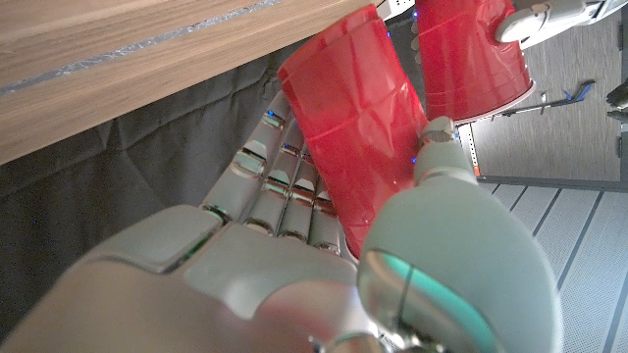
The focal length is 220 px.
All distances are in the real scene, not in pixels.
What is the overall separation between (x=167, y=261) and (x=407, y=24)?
1.18 m

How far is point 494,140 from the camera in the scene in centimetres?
193.1

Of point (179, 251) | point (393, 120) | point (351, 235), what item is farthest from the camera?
point (351, 235)

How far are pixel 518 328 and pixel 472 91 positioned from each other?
219 mm

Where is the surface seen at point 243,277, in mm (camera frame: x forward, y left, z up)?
(63, 21, -25)

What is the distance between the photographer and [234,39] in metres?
0.42

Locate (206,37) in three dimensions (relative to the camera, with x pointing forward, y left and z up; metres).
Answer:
(0.361, 0.184, 0.224)

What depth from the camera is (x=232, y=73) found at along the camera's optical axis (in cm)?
59.7

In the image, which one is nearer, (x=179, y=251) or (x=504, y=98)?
(x=179, y=251)

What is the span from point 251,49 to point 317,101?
0.53 meters

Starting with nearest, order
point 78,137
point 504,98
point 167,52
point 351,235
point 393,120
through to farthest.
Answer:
1. point 393,120
2. point 351,235
3. point 504,98
4. point 167,52
5. point 78,137

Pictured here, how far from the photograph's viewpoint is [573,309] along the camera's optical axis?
1.11 meters

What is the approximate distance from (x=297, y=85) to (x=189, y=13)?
0.29 meters

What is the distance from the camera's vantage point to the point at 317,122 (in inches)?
4.07

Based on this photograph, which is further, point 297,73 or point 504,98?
point 504,98

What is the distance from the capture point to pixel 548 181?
177.2 centimetres

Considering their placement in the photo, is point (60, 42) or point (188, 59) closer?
point (60, 42)

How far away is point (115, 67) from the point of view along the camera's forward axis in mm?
307

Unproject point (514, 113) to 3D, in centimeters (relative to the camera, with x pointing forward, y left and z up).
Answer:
(172.3, -155.4, 51.9)

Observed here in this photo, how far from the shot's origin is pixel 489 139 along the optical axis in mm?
1955

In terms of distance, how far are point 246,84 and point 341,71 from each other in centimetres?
60.7

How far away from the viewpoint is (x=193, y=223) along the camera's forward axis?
7.1cm

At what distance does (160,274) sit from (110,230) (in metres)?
0.62
